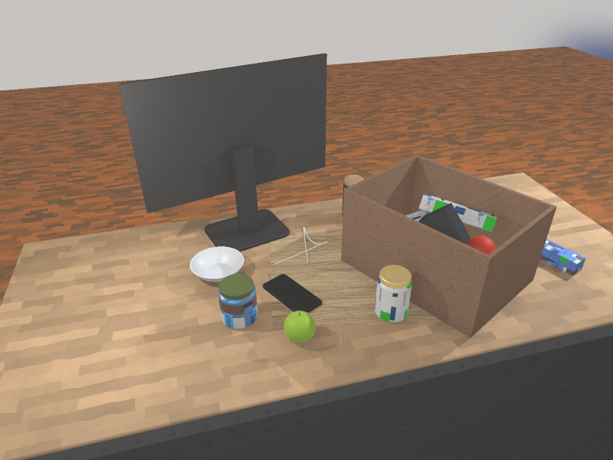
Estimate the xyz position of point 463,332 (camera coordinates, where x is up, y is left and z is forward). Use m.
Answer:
(-0.231, -0.353, 1.090)

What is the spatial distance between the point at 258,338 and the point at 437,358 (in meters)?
0.391

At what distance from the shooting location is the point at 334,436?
674mm

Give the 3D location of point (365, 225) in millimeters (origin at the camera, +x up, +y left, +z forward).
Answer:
(12, -147, 1197)

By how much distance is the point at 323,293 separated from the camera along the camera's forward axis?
3.975 ft

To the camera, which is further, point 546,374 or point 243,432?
point 546,374

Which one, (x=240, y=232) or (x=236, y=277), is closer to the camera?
(x=236, y=277)

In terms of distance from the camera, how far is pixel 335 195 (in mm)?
2971

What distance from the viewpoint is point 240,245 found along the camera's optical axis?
137.0cm

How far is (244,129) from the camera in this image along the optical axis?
1.276 meters

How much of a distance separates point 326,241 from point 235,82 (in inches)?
19.75

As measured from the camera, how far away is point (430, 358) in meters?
1.033

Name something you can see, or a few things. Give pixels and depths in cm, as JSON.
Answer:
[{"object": "jar", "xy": [237, 300], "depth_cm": 106.2}, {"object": "phone", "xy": [292, 294], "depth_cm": 119.7}, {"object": "box", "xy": [461, 211], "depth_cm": 121.8}, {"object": "monitor", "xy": [228, 138], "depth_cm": 126.5}]

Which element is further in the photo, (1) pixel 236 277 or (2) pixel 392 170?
(2) pixel 392 170

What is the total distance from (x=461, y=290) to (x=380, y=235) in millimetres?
232

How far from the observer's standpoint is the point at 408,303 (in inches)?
43.49

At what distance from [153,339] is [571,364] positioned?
82.5cm

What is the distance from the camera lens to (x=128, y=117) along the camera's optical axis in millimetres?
1112
